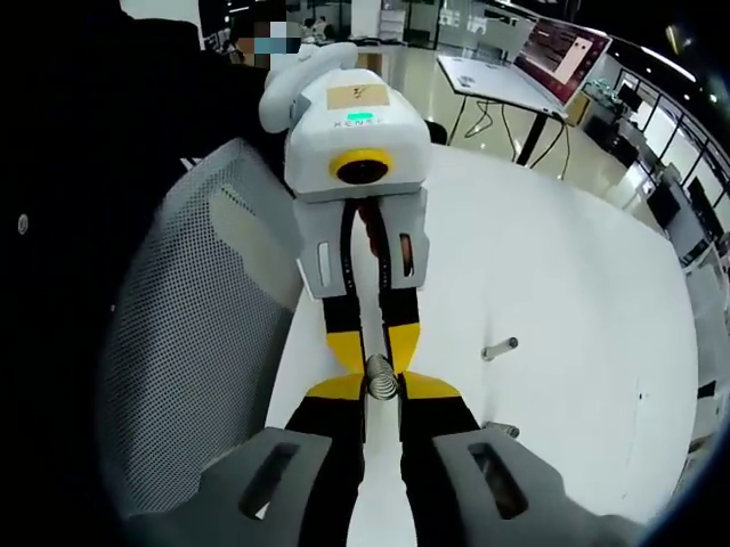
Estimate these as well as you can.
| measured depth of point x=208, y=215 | 7.2 inches |
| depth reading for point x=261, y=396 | 9.7 inches |
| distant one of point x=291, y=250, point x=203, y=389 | Point x=291, y=250 |
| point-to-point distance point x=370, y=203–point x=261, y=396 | 10.2 inches |
